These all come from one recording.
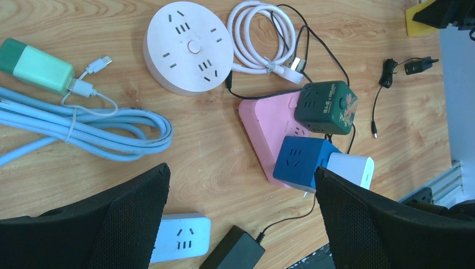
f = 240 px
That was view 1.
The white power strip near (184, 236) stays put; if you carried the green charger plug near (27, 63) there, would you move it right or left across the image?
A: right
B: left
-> A
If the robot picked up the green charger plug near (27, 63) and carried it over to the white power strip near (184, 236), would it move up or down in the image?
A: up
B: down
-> B
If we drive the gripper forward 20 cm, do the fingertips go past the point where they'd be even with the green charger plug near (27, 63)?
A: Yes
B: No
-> A
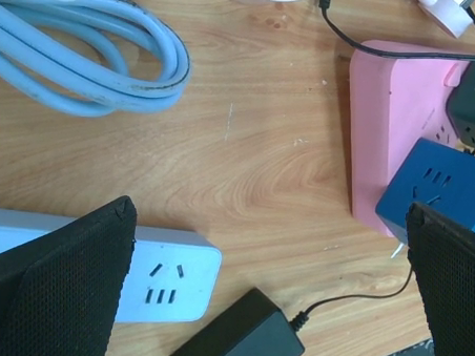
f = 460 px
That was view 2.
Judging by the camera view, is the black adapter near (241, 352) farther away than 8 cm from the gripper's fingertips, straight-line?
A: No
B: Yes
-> B
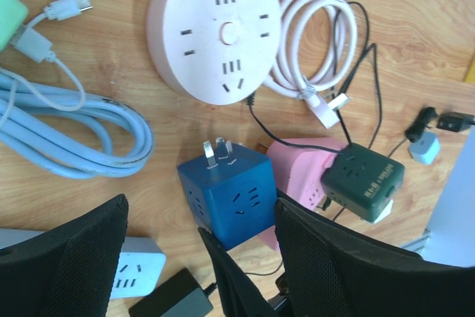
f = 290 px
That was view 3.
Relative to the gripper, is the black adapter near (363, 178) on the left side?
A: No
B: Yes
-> A
